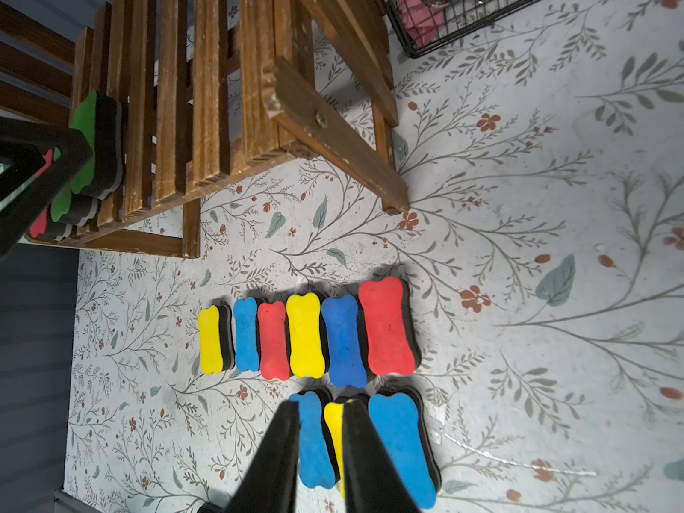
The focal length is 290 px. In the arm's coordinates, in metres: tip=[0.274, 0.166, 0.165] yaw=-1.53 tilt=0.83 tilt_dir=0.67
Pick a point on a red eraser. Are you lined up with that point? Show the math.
Red eraser: at (393, 357)
Going straight down, the gripper lands at: (434, 353)
Offset right in the picture ≈ -0.025 m
Offset up in the picture ≈ -0.003 m
Picture right, in the arm's axes = (cos(yaw), sin(yaw)) = (cos(-1.53), sin(-1.53)) = (0.041, -0.999)
Picture up, in the arm's axes = (-sin(yaw), cos(yaw)) = (0.999, 0.041)
Move = offset right · picture right + offset up · picture up = -0.025 · (0.041, -0.999) + (-0.003) · (0.999, 0.041) = (-0.004, 0.025) m
Target = tip + move = (0.274, 0.166) + (-0.004, 0.025) = (0.270, 0.191) m
Length of the move = √((-0.004)² + 0.025²) = 0.025 m
Lined up (within 0.02 m)? 0.025 ≥ 0.02, so no
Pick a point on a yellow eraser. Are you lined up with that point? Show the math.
Yellow eraser: at (302, 305)
Going straight down, the gripper lands at: (434, 353)
Offset right in the picture ≈ -0.112 m
Offset up in the picture ≈ 0.034 m
Picture right, in the arm's axes = (cos(yaw), sin(yaw)) = (cos(-1.53), sin(-1.53)) = (0.041, -0.999)
Picture up, in the arm's axes = (-sin(yaw), cos(yaw)) = (0.999, 0.041)
Move = offset right · picture right + offset up · picture up = -0.112 · (0.041, -0.999) + 0.034 · (0.999, 0.041) = (0.029, 0.113) m
Target = tip + move = (0.274, 0.166) + (0.029, 0.113) = (0.303, 0.279) m
Length of the move = √(0.029² + 0.113²) = 0.117 m
Lined up (within 0.02 m)? 0.117 ≥ 0.02, so no
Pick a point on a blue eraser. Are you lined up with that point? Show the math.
Blue eraser: at (340, 311)
Going straight down, the gripper lands at: (434, 353)
Offset right in the picture ≈ -0.071 m
Offset up in the picture ≈ 0.030 m
Picture right, in the arm's axes = (cos(yaw), sin(yaw)) = (cos(-1.53), sin(-1.53)) = (0.041, -0.999)
Picture up, in the arm's axes = (-sin(yaw), cos(yaw)) = (0.999, 0.041)
Move = offset right · picture right + offset up · picture up = -0.071 · (0.041, -0.999) + 0.030 · (0.999, 0.041) = (0.027, 0.072) m
Target = tip + move = (0.274, 0.166) + (0.027, 0.072) = (0.301, 0.238) m
Length of the move = √(0.027² + 0.072²) = 0.077 m
Lined up (within 0.02 m)? 0.077 ≥ 0.02, so no
